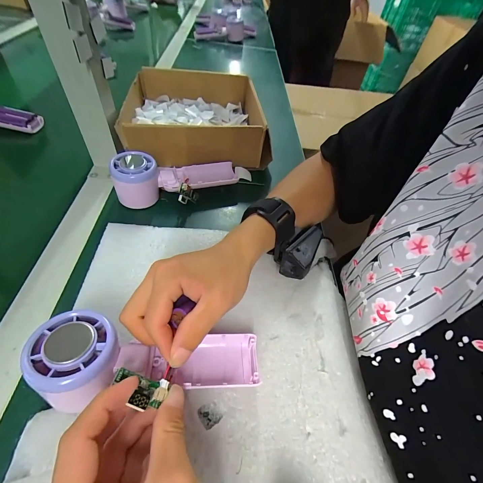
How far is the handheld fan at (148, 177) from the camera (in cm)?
36.1
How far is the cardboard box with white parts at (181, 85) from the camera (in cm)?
45.8
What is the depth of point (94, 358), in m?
0.177
